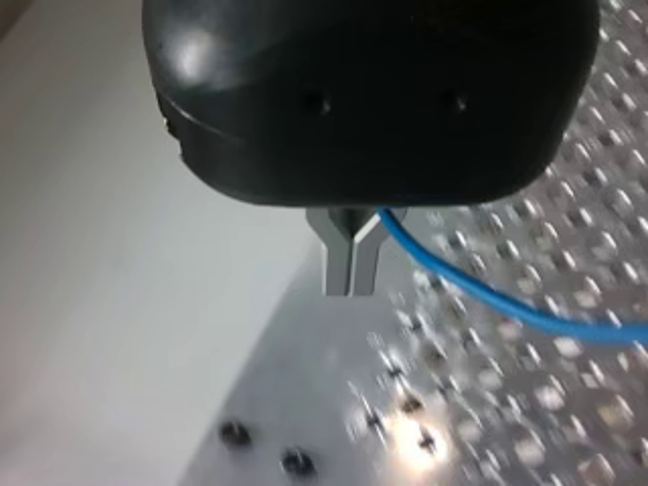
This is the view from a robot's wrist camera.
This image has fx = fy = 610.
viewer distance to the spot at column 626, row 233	226 millimeters
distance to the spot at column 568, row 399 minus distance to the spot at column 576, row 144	-53 millimeters
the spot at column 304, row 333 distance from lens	249 millimeters
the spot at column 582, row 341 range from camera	211 millimeters
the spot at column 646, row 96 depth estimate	257 millimeters
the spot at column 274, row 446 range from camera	227 millimeters
